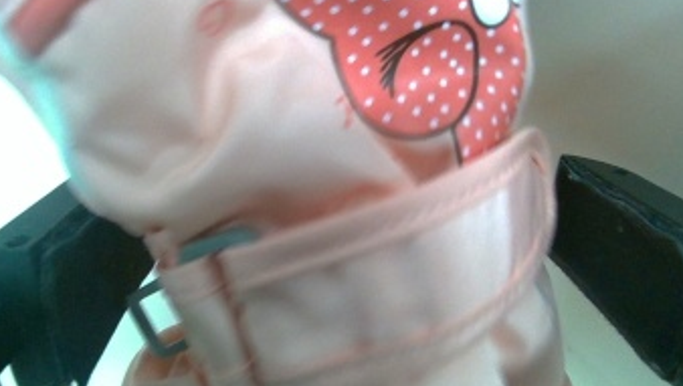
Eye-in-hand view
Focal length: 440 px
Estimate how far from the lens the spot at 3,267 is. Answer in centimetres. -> 5.9 cm
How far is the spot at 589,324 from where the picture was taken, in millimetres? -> 170 mm
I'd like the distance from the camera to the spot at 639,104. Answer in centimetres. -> 17.1 cm
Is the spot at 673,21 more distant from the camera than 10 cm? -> yes
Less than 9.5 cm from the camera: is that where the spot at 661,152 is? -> no
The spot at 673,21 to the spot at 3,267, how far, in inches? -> 8.8 in
